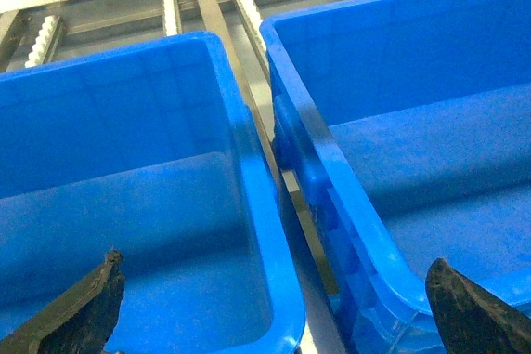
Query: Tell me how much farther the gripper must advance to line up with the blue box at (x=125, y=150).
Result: Estimated 0.337 m.
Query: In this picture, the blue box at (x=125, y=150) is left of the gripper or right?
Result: left
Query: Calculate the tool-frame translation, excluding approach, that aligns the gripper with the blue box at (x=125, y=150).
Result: You'd move 0.155 m to the left and 0.118 m down.
